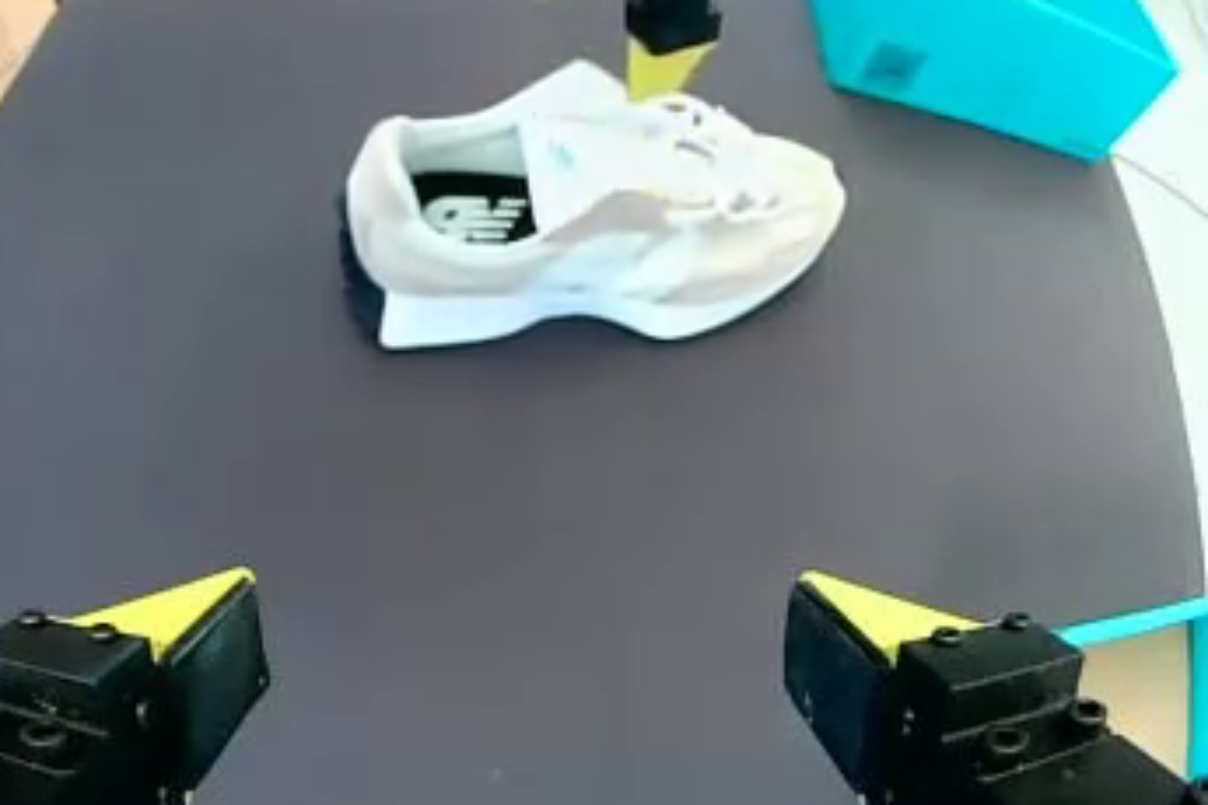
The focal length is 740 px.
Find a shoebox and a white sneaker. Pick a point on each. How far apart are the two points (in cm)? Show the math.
Shoebox: at (1020, 36), depth ~ 43.0 cm
White sneaker: at (656, 218), depth ~ 33.4 cm
Offset in the image plane ~ 34.7 cm
Depth offset = 43.0 - 33.4 = 9.6 cm
Straight-line distance = sqrt(offset in the image plane**2 + depth offset**2) = sqrt(34.7**2 + 9.6**2) = 36.0 cm
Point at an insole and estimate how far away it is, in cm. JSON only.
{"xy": [467, 208], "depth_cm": 38.7}
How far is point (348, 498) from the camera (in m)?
0.361
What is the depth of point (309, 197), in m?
0.435
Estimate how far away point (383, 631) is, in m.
0.333
